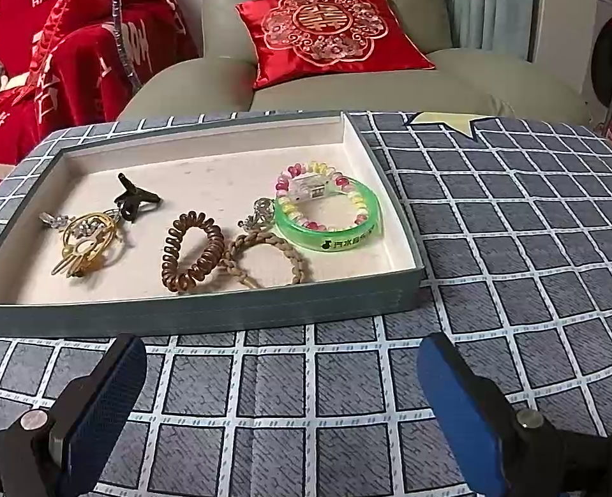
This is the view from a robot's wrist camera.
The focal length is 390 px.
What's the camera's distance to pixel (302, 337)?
Roughly 21.4 centimetres.

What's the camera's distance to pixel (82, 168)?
Roughly 34.8 centimetres.

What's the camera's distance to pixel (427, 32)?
Roughly 104.6 centimetres.

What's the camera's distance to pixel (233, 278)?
Roughly 24.3 centimetres.

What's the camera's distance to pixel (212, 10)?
Roughly 101.6 centimetres.

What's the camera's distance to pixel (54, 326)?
Roughly 19.9 centimetres.

